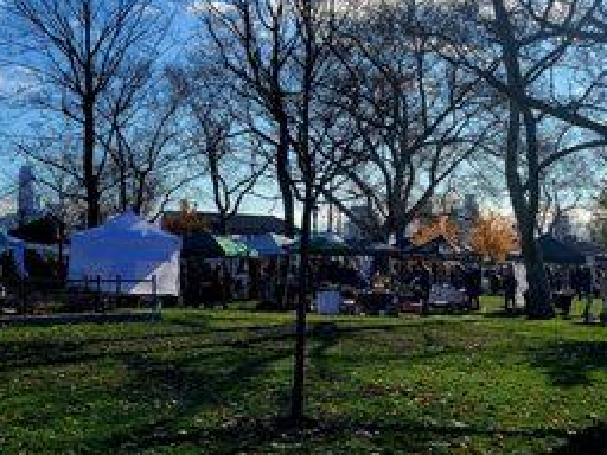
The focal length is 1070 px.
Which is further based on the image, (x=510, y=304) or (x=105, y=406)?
(x=510, y=304)

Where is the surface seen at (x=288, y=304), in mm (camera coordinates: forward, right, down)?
(31490, -438, 2264)

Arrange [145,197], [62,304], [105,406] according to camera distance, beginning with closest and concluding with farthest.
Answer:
1. [105,406]
2. [62,304]
3. [145,197]

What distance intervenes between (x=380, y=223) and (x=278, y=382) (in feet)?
171

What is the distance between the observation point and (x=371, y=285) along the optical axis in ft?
134

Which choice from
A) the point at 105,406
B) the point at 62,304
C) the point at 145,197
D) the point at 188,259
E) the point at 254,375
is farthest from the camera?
the point at 145,197

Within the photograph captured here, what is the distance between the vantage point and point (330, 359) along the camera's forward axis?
52.9 feet

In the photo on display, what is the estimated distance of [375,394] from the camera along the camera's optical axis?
12.8 meters

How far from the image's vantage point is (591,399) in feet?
44.1

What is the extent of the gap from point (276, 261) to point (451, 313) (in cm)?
1156

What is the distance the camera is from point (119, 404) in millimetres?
11305

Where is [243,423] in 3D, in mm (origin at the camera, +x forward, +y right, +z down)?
(10580, -590, 1927)

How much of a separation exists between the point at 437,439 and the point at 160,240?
695 inches

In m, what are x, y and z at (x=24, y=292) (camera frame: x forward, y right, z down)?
(22.65, -5.75, 1.36)

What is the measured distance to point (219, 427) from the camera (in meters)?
10.3

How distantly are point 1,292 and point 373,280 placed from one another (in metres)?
22.4

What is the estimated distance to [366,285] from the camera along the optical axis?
40.4 m

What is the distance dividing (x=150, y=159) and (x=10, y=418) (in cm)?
4751

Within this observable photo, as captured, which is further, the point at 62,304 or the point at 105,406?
the point at 62,304

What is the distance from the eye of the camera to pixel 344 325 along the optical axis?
887 inches

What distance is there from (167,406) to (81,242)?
56.4 feet

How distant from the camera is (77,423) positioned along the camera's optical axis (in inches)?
403

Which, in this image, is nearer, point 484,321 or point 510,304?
point 484,321
